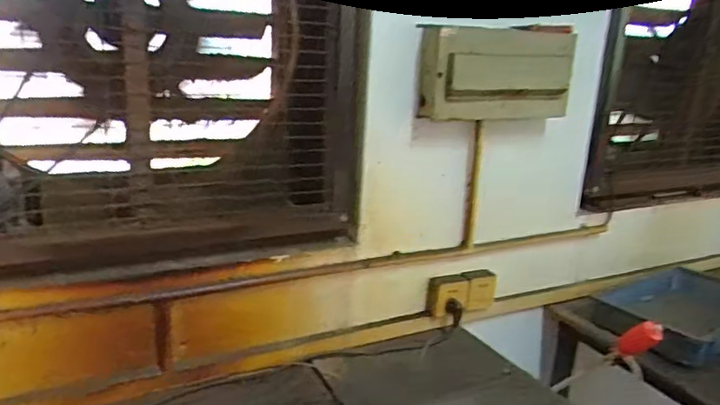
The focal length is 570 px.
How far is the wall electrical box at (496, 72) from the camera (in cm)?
123.8
